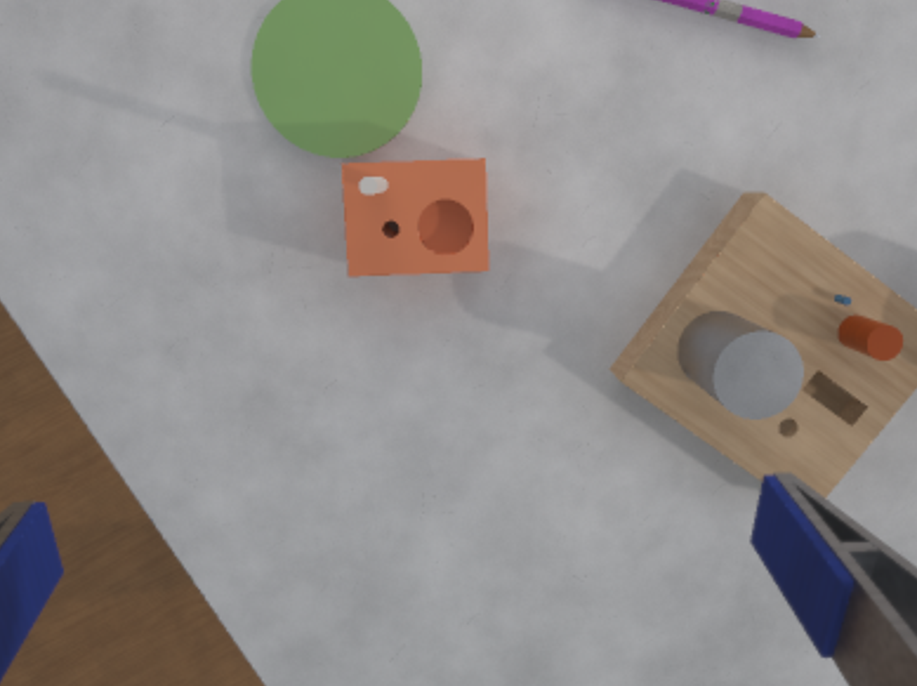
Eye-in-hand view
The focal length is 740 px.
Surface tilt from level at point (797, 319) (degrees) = 0
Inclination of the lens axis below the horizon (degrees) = 77
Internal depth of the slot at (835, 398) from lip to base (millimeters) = 17
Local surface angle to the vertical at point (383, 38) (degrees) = 90
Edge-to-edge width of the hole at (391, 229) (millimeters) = 9
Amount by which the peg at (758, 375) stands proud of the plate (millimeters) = 56
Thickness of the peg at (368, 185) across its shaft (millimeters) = 8
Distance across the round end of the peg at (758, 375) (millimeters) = 44
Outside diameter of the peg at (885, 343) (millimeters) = 19
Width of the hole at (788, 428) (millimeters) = 11
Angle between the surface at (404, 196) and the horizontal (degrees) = 0
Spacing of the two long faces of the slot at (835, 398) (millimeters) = 14
